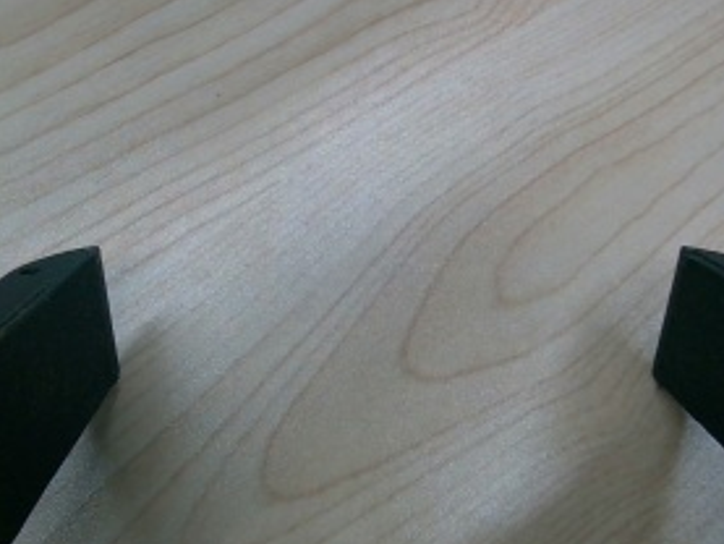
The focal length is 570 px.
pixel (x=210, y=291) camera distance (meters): 0.108
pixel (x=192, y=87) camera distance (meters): 0.127
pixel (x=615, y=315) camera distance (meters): 0.111
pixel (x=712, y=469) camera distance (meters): 0.101
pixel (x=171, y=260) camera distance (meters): 0.110
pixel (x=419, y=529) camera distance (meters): 0.093
